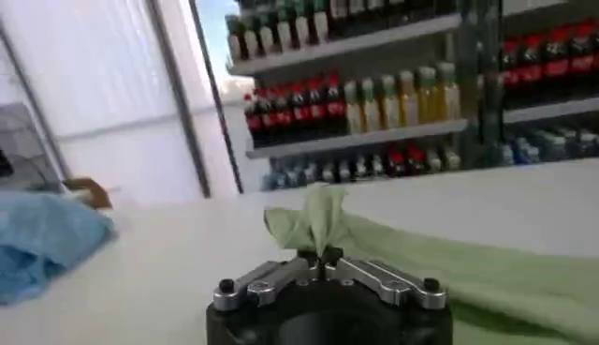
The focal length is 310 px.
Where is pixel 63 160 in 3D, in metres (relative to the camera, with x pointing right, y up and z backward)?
(-1.821, 0.122, -2.351)

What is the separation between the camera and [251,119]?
4.339 feet

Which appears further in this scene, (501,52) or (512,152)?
(512,152)

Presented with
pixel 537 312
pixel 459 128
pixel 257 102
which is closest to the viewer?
pixel 537 312

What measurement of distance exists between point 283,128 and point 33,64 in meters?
2.04

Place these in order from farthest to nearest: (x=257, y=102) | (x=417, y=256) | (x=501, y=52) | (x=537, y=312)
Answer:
(x=257, y=102) → (x=501, y=52) → (x=417, y=256) → (x=537, y=312)

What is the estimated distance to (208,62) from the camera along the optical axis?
3.915ft

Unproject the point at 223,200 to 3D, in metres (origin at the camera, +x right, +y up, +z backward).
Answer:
(-0.158, -0.048, -0.631)

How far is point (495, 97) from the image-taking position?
1010mm

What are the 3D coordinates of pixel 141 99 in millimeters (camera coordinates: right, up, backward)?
(-1078, 522, -2088)

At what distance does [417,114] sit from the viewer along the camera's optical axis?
3.856 ft

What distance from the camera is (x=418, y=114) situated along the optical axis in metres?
1.19

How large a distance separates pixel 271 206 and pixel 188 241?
149mm

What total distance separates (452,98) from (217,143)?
4.839 feet

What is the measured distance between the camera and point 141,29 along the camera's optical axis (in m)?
1.93

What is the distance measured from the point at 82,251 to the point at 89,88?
2089 mm

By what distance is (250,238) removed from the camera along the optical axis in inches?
17.80

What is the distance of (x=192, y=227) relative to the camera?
1.755ft

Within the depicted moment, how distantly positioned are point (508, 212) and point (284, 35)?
1075mm

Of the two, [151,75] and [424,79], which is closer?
[424,79]

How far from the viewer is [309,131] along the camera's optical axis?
4.262 feet

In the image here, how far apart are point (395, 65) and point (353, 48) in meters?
0.35

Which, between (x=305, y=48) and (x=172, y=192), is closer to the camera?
(x=305, y=48)
